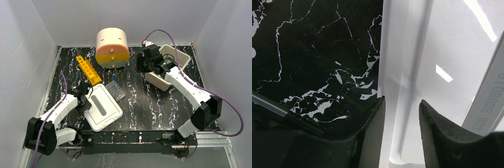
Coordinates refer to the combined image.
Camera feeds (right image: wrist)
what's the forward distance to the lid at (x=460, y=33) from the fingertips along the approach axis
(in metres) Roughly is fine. Close to 0.03 metres.
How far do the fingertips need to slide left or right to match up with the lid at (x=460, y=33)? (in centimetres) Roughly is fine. 5 centimetres to the right.
